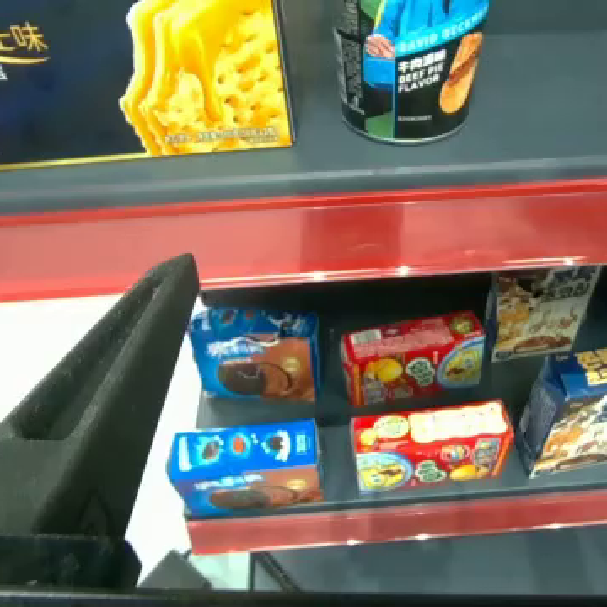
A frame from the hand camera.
the red can at (410, 359) actual length: 15.4cm
the red can at (410, 359) camera depth: 60.1cm
